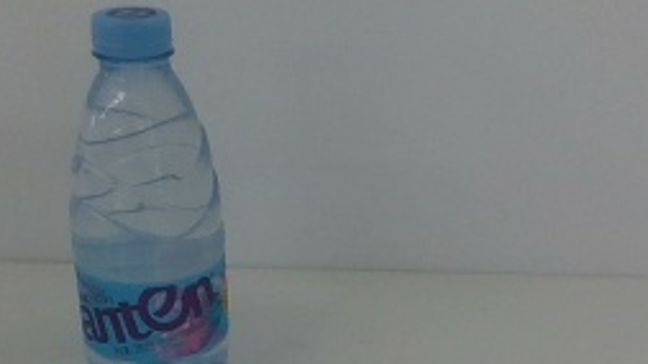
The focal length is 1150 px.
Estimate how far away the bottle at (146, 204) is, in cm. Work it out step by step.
Real size ≈ 6.2 cm
Edge pixels: (73, 209), (219, 201)
Size in pixels = √((219 − 73)² + (209 − 201)²) = 146 px
Depth = focal length × real size / size in pixels = 1150 × 6.2 / 146 = 48.8 cm
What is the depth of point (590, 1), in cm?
57.0
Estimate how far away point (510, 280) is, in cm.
64.0
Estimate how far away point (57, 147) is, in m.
0.630
